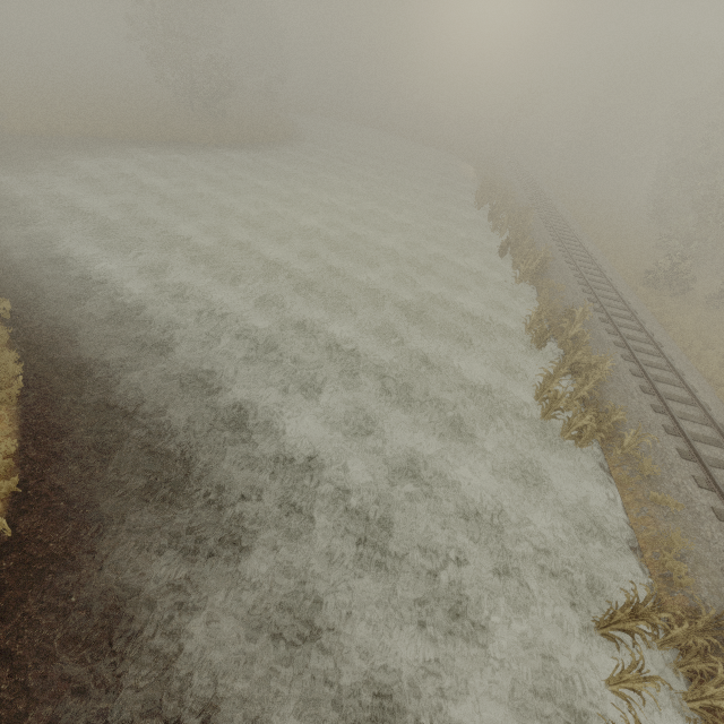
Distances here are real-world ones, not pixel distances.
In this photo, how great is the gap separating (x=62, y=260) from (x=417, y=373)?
48.7 feet

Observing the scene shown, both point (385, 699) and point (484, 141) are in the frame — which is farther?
point (484, 141)

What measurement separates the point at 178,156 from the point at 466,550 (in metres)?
32.1

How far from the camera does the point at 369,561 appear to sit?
26.4 ft

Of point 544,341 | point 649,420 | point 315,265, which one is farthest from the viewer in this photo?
point 315,265

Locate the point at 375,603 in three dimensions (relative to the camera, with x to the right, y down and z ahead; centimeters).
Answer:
(27, 498, 746)

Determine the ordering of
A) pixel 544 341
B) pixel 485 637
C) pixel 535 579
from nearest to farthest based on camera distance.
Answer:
1. pixel 485 637
2. pixel 535 579
3. pixel 544 341

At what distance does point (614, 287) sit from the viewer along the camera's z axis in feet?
66.1

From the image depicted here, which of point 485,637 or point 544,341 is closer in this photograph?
point 485,637

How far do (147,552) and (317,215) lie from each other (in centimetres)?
2141

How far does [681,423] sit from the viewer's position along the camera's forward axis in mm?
11938

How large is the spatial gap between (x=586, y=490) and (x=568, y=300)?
37.6 feet

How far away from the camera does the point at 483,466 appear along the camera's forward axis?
1063 centimetres

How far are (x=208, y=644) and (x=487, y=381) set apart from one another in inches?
443

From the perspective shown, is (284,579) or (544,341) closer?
(284,579)

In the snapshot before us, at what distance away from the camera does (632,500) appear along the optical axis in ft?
33.3

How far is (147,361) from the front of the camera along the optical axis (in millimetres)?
11242

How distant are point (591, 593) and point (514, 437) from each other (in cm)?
446

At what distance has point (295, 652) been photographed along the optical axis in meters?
6.62

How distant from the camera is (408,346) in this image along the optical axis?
571 inches

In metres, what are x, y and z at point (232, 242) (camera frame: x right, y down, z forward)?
(-6.69, -6.17, 18.70)

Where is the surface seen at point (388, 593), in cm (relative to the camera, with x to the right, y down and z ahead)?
(56, 489, 765)
